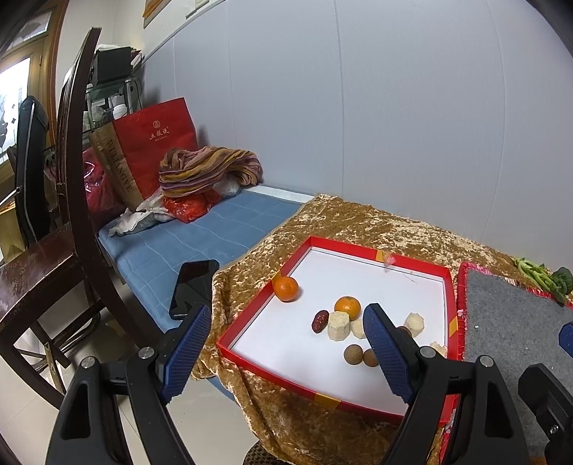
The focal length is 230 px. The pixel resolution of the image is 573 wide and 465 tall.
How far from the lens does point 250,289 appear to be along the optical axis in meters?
0.349

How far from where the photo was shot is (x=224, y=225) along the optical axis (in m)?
0.545

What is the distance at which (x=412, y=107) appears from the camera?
39.3cm

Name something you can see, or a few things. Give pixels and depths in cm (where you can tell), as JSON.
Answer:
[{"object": "blue cushion", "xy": [201, 234], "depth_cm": 51.5}, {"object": "wooden chair", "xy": [37, 274]}, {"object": "red-walled tray", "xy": [283, 332], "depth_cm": 27.0}, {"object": "red bag", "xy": [152, 145], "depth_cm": 60.6}, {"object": "black phone", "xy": [193, 287], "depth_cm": 35.0}]

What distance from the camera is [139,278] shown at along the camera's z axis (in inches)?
14.54

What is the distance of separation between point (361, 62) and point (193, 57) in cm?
70.0

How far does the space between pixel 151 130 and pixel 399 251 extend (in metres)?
0.773

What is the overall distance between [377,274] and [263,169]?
515mm

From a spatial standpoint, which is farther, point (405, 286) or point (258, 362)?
point (405, 286)

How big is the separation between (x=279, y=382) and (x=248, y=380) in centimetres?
3.6

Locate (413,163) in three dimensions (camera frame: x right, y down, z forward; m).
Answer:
(0.290, -0.160, 0.451)

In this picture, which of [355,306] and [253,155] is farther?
[253,155]

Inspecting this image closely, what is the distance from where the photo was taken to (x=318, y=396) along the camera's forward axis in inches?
6.89

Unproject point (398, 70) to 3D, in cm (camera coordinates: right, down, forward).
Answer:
(24.6, -36.5, 36.9)

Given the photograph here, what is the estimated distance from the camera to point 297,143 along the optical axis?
0.616 m

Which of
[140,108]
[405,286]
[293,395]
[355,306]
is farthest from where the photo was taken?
[140,108]

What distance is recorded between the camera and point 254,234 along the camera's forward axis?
498 millimetres

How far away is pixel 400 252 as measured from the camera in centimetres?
40.3
